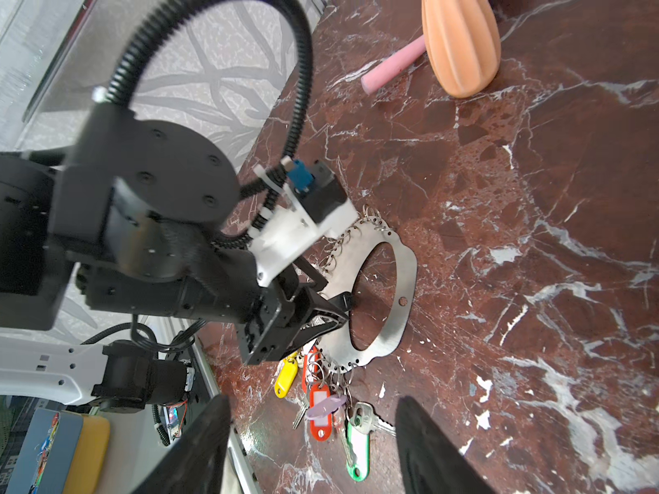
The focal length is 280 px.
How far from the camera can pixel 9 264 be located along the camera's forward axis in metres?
0.120

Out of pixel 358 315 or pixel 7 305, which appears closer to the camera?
pixel 7 305

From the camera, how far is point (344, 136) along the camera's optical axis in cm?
43.5

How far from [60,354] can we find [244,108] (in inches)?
22.66

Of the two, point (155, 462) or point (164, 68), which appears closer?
point (155, 462)

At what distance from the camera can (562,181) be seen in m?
0.242

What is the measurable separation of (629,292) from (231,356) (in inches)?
17.23

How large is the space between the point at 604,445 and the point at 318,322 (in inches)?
8.37

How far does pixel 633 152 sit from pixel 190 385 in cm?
57.7

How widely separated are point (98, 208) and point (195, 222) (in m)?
0.041

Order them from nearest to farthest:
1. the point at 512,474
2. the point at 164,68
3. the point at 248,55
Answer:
the point at 512,474
the point at 164,68
the point at 248,55

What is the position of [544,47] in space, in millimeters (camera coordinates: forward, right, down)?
(290, 207, -182)

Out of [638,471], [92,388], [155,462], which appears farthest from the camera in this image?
[155,462]

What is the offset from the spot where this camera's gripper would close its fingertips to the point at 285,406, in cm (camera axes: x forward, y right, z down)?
(23.8, -4.6, 12.9)

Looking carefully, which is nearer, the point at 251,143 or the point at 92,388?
the point at 92,388

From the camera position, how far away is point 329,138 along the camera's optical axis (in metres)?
0.456

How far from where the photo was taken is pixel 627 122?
0.758 feet

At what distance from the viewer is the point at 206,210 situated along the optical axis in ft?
0.420

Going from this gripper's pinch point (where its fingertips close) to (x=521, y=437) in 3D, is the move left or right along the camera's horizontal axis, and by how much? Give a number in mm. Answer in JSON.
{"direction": "right", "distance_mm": 141}

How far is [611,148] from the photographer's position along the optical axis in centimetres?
23.1

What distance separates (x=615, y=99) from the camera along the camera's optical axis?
0.240 metres

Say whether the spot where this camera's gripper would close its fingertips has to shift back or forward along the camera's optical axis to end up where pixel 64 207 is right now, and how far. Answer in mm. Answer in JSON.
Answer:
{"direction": "forward", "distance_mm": 18}

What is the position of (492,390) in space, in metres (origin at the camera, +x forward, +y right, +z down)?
(0.222, 0.124, 0.103)

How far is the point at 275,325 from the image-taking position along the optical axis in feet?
0.664

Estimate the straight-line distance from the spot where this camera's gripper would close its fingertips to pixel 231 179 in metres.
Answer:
0.111

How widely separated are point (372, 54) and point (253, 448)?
56.4cm

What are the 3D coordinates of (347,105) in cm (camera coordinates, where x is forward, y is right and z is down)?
(45.6, 2.6, -21.5)
